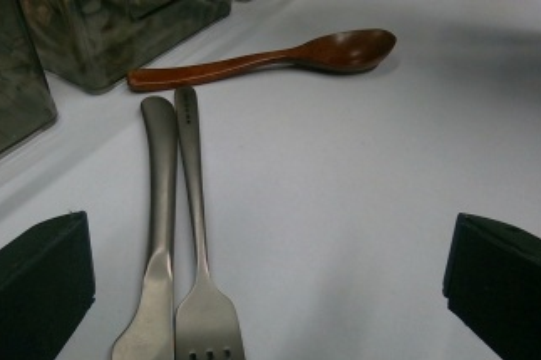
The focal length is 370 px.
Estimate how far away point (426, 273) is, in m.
0.156
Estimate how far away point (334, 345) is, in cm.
13.4
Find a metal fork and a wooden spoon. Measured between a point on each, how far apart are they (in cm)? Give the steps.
Metal fork: pixel (208, 330), depth ≈ 13.1 cm
Wooden spoon: pixel (345, 52), depth ≈ 24.0 cm
Difference across the image ≈ 16.7 cm
Depth difference = 24.0 - 13.1 = 10.9 cm
Straight-line distance = √(difference across the image² + depth difference²) = √(16.7² + 10.9²) = 19.9 cm
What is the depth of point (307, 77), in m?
0.244
